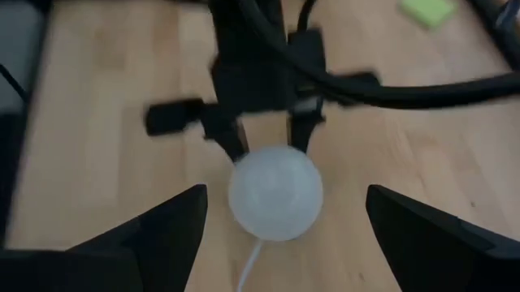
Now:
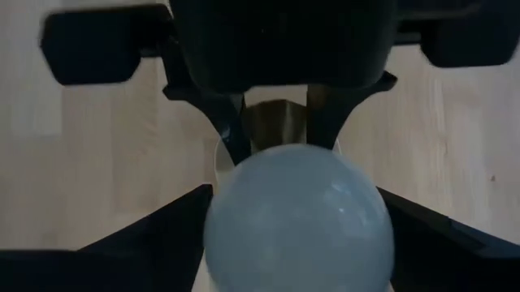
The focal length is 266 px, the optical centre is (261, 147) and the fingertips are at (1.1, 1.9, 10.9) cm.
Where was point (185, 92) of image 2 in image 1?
[214, 133]
